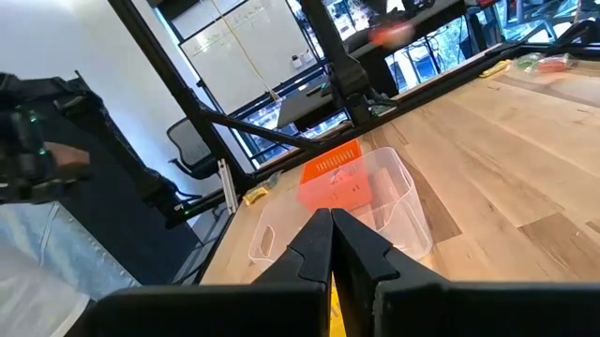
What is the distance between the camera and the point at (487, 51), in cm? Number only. 74.5
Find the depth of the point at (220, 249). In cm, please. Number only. 58.9
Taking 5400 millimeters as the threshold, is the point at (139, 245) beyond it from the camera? no
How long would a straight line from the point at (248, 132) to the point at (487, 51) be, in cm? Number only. 62.4
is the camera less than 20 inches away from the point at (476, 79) no
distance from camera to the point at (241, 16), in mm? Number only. 2986
